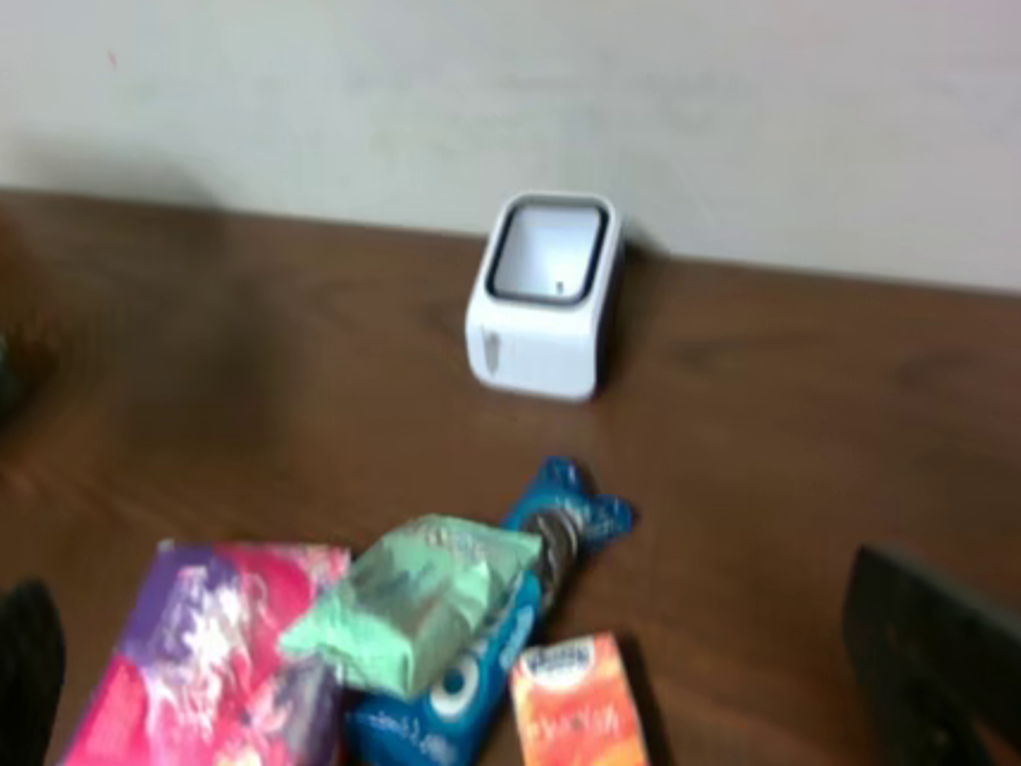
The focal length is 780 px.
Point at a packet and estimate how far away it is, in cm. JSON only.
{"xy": [576, 709], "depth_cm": 34.1}
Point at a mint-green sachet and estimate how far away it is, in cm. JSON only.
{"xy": [390, 624], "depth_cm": 34.3}
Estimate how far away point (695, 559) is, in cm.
41.4
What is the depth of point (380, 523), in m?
0.474
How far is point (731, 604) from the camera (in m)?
0.391
